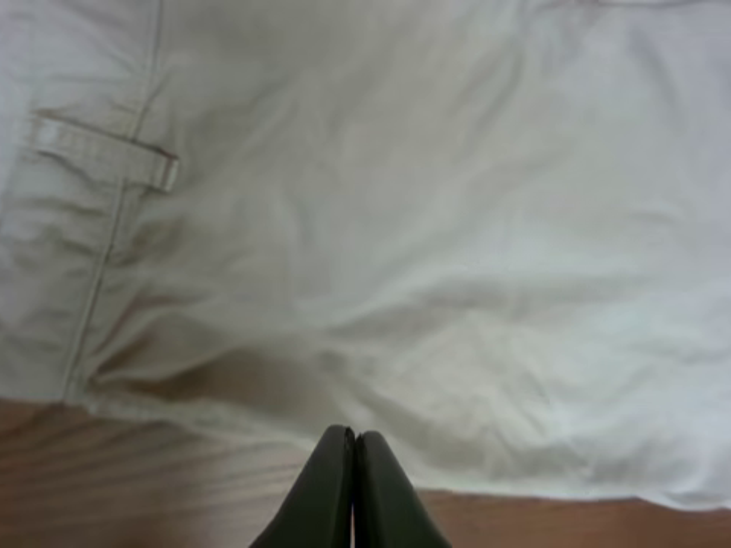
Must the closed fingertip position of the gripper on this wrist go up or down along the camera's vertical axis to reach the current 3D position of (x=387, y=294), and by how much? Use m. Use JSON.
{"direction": "up", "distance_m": 0.025}

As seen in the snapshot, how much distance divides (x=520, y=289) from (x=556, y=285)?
1.8cm

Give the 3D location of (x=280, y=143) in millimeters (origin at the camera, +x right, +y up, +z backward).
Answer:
(-35, 54, -204)

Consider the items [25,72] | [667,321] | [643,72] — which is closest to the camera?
[25,72]

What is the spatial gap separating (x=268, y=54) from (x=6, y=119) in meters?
0.10

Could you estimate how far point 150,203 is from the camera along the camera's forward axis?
19.8 cm

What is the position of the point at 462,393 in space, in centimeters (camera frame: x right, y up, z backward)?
(4.7, -5.8, -24.2)

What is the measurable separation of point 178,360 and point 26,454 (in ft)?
0.31

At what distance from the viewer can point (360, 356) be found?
0.22 m

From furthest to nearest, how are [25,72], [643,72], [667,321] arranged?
[667,321]
[643,72]
[25,72]

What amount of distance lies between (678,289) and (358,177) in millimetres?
169

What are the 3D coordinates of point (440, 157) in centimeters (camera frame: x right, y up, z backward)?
(3.3, 5.1, -21.6)

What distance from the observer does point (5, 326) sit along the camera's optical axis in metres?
0.18

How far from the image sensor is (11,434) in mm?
221

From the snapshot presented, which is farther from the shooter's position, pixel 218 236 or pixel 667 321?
pixel 667 321

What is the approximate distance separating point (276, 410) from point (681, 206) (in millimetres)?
213

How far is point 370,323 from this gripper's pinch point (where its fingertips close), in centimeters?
12.6

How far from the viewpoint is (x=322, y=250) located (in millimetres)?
211

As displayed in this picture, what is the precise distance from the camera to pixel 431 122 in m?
0.21

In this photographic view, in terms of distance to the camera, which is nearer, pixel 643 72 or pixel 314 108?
pixel 314 108

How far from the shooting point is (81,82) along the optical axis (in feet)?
0.61

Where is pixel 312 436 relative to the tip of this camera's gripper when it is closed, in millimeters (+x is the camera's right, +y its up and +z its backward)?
(-21, -38, -124)

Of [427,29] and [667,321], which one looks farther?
[667,321]

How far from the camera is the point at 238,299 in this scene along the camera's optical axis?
0.673 ft

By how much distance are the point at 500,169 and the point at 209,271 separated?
0.13 metres

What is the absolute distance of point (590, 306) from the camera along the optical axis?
239 mm

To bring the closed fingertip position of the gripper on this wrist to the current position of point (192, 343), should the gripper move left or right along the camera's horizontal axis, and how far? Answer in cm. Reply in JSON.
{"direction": "left", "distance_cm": 6.9}
